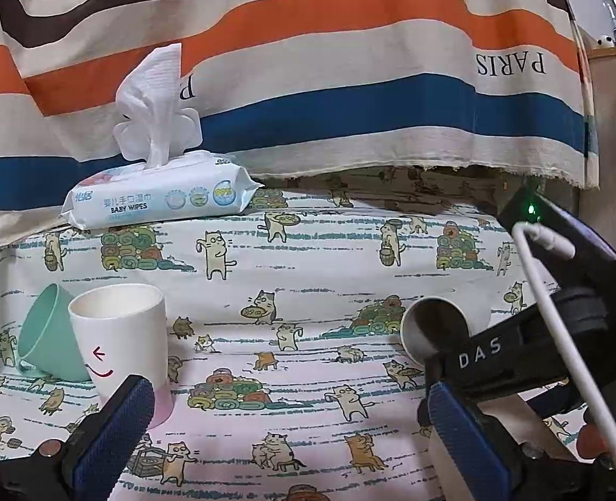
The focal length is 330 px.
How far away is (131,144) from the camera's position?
331mm

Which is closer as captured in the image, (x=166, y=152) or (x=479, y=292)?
(x=166, y=152)

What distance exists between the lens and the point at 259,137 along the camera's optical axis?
1.293 feet

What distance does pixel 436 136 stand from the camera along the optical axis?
0.34 meters

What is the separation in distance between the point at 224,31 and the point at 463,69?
300 millimetres

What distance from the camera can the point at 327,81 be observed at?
365mm

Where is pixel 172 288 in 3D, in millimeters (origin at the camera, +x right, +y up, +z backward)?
(-144, -39, -327)

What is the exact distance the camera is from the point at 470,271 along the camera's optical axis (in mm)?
405

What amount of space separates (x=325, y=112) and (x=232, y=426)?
0.35 meters

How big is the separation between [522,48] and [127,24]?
519 millimetres

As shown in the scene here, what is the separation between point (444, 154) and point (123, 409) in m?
0.37

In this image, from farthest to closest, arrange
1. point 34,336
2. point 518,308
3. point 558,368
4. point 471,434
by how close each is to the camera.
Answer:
point 518,308 > point 34,336 > point 558,368 > point 471,434

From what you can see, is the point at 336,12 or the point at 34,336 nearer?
the point at 34,336

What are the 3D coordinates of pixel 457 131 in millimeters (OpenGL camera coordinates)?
(174, 141, -338)

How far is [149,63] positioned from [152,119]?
0.210 feet

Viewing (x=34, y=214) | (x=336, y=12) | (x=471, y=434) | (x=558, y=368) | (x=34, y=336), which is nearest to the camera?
(x=471, y=434)

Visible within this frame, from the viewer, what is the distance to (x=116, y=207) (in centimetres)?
29.2

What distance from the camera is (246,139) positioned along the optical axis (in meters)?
0.40

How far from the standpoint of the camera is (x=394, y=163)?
37.5 centimetres

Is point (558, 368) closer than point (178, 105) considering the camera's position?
Yes

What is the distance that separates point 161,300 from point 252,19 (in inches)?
13.66

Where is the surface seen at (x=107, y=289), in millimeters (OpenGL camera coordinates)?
(-169, -29, -238)

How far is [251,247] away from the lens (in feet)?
1.11
